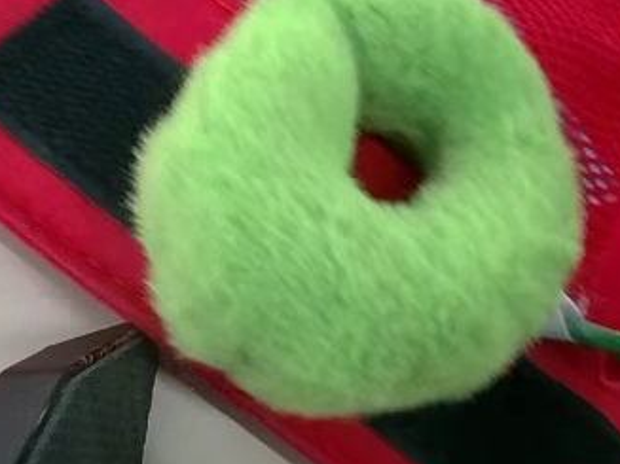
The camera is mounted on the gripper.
Of the surface at (220, 209) and the surface at (8, 156), which is a longer way from the camera?
(A) the surface at (220, 209) (B) the surface at (8, 156)
-> B
what is distance of the black hook-and-loop strip seen at (50, 71) to the camera
(A) 158mm (B) 68mm (C) 103mm (D) 241mm
-> C
For this photo, is the surface at (364, 235) or the surface at (529, 402) closer to the camera?
(A) the surface at (529, 402) (B) the surface at (364, 235)
-> B
The surface at (8, 156) to the black hook-and-loop strip seen at (50, 71), how far?
(A) 58mm (B) 14mm (C) 120mm (D) 28mm
-> B
Distance of the surface at (529, 402) relative to the surface at (25, 334)?
(A) 48mm (B) 71mm
-> B
If I'm looking through this camera, how far away is the surface at (25, 334)?
(A) 37mm (B) 59mm (C) 94mm
-> C
